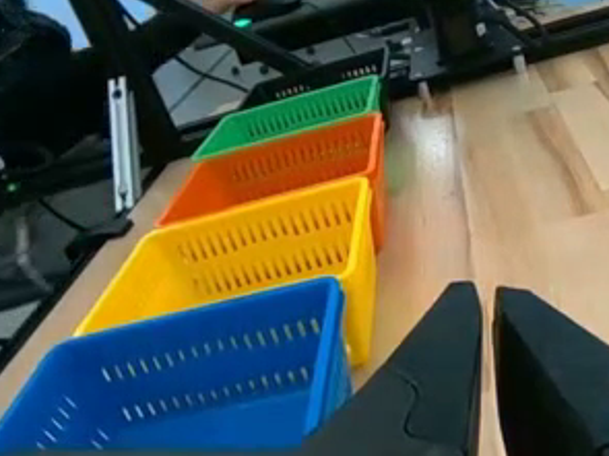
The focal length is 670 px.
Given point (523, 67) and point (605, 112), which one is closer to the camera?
point (605, 112)

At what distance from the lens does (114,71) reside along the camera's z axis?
2.485 feet

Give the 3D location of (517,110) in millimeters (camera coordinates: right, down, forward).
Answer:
(195, -108, 587)

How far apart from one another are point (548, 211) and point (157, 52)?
1.673 ft

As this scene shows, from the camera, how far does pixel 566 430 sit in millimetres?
71

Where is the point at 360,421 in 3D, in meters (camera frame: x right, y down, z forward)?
(0.005, 0.018, 0.063)

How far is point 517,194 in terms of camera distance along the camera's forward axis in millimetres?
456

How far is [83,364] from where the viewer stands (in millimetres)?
353

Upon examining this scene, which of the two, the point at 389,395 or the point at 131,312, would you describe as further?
the point at 131,312

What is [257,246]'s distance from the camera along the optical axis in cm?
44.0

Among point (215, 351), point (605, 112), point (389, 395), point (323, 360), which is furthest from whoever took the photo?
point (605, 112)

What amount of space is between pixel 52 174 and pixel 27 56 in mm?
140

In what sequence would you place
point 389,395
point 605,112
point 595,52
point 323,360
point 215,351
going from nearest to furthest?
point 389,395, point 323,360, point 215,351, point 605,112, point 595,52

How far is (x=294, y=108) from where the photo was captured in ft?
1.93

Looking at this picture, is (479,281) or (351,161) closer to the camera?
(479,281)

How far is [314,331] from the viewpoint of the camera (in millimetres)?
325

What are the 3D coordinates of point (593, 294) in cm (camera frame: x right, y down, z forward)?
(15.5, 3.6, 33.9)

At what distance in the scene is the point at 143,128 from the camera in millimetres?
777

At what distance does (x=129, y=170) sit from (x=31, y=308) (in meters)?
0.17

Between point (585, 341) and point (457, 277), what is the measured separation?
1.070ft

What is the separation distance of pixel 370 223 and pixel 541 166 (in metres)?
0.15

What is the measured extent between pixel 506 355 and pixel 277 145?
1.474 feet

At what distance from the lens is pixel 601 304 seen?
13.03 inches
